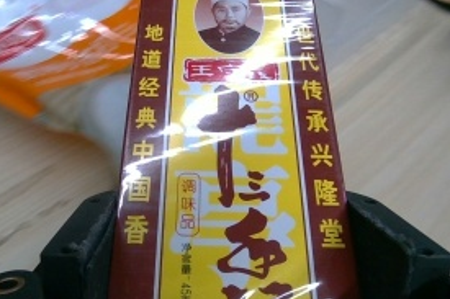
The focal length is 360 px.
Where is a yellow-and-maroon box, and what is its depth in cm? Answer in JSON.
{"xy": [233, 160], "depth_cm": 8.7}
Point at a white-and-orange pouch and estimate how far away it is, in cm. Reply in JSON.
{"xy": [30, 54], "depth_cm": 21.9}
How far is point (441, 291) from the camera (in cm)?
6.4
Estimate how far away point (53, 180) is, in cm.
21.4
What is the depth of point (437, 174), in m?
0.243
